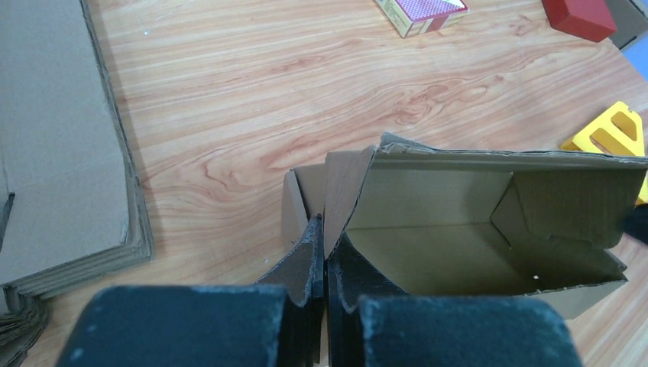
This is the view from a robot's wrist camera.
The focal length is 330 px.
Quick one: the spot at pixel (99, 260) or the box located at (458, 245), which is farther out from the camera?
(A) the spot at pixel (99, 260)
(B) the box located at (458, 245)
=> (B) the box located at (458, 245)
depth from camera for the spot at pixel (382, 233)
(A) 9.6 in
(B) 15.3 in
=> (A) 9.6 in
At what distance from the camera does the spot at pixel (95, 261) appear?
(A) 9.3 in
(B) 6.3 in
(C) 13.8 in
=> (B) 6.3 in
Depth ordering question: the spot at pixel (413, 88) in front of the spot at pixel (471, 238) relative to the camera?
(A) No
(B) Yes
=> (A) No
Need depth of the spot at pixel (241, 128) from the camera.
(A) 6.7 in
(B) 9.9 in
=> (B) 9.9 in
